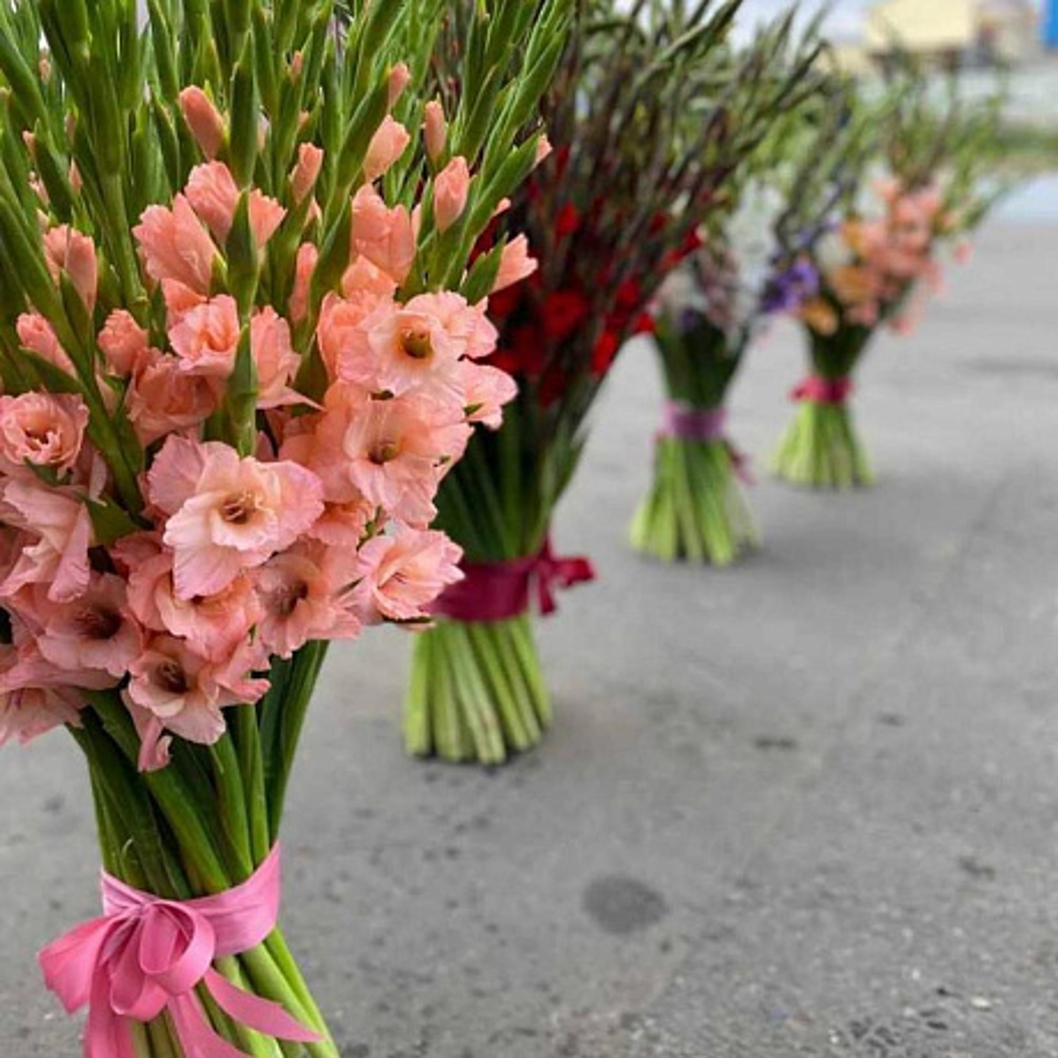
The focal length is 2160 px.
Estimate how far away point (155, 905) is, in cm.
170.0
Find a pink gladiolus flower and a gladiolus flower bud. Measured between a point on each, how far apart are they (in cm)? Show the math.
Pink gladiolus flower: at (228, 511), depth ≈ 154.9 cm
Gladiolus flower bud: at (74, 261), depth ≈ 154.7 cm
Gap across the image ≈ 21.1 cm
Depth gap = 154.9 - 154.7 = 0.2 cm
Distance = sqrt(gap across the image^2 + depth gap^2) = sqrt(21.1^2 + 0.2^2) = 21.1 cm
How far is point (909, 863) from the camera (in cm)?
227.1
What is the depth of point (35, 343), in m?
1.548
